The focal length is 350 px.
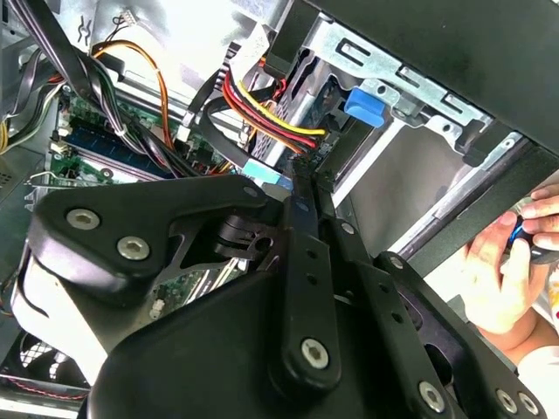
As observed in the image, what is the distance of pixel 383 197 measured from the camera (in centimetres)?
24.7

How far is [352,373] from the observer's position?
0.07 m

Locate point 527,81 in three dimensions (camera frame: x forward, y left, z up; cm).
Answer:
(12.3, -8.9, 4.5)

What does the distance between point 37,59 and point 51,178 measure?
15.6cm

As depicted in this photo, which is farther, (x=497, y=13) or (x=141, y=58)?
(x=141, y=58)

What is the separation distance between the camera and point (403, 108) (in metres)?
0.15

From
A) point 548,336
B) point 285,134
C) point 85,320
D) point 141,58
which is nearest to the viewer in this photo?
point 85,320

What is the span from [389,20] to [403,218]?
135 mm

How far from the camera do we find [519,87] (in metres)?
0.12

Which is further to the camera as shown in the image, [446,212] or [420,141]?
[420,141]

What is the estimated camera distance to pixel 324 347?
6.6 cm

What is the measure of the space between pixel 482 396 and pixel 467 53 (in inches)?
4.12

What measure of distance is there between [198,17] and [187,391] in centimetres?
27.3

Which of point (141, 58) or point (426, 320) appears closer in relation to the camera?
point (426, 320)

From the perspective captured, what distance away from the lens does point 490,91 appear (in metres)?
0.12

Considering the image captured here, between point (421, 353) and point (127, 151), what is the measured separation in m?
0.29

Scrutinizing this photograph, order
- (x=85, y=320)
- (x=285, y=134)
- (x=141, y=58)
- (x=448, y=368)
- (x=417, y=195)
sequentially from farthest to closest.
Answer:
1. (x=141, y=58)
2. (x=417, y=195)
3. (x=285, y=134)
4. (x=448, y=368)
5. (x=85, y=320)

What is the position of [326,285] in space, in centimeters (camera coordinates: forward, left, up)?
(8.3, -1.2, -1.9)

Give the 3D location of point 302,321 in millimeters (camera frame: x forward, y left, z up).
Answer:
(69, -5, -23)

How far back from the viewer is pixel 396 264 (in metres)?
0.12

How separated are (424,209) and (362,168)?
0.202 ft

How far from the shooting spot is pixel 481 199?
0.511ft

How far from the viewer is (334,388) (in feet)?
0.20
